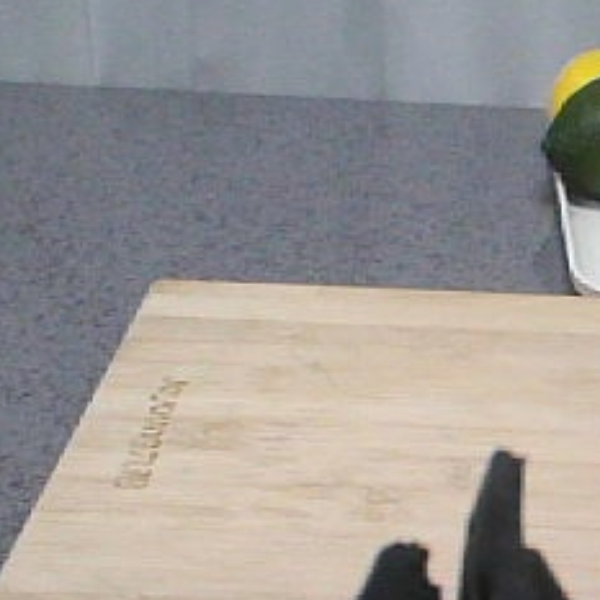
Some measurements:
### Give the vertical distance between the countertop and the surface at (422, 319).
1.6 centimeters

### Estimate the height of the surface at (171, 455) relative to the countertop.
1.7 centimeters

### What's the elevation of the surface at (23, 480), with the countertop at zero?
0.0 centimeters

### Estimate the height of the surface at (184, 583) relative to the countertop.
1.6 centimeters

